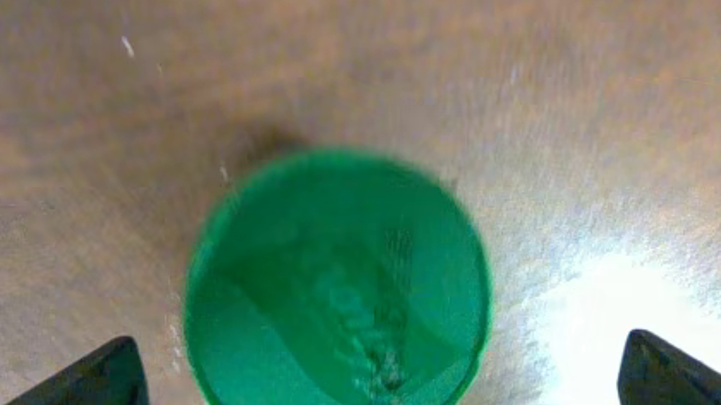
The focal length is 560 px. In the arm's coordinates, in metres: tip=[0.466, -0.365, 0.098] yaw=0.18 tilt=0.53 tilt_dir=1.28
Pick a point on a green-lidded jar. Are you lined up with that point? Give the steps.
Green-lidded jar: at (337, 314)
Where the gripper would land: (349, 323)
Offset right in the image ~ -0.003 m
Offset up in the image ~ 0.002 m
Image right, in the arm's axes = (cos(yaw), sin(yaw)) = (cos(0.18), sin(0.18)) = (0.984, 0.179)
Image up, in the arm's axes = (-sin(yaw), cos(yaw)) = (-0.179, 0.984)
Move = offset right * image right + offset up * image up = -0.003 * (0.984, 0.179) + 0.002 * (-0.179, 0.984) = (-0.003, 0.001) m
Goal = tip + move = (0.466, -0.365) + (-0.003, 0.001) = (0.463, -0.364) m
Length of the move = sqrt((-0.003)**2 + 0.001**2) = 0.003 m
Lined up (within 0.02 m)? 0.003 < 0.02, so yes
